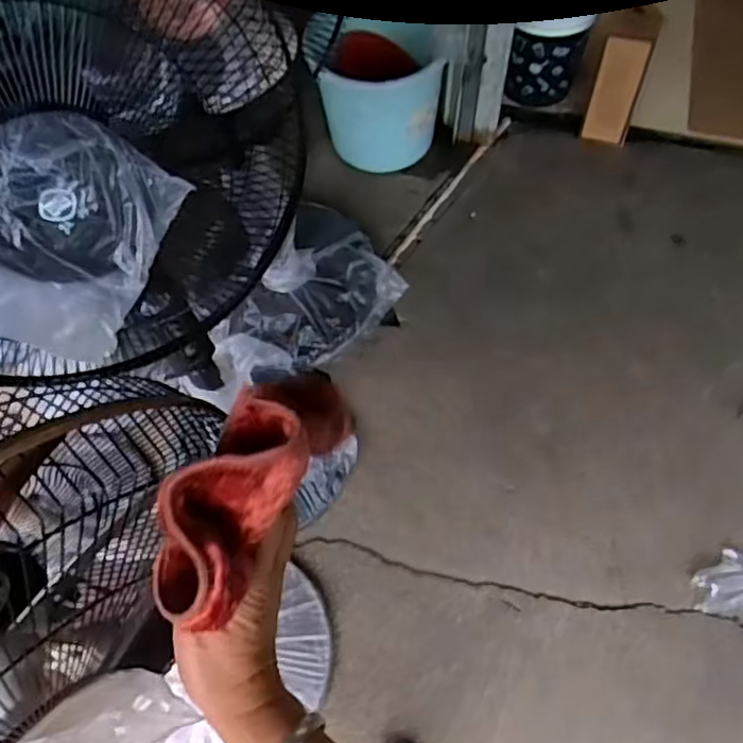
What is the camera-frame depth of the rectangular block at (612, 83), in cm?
159.0
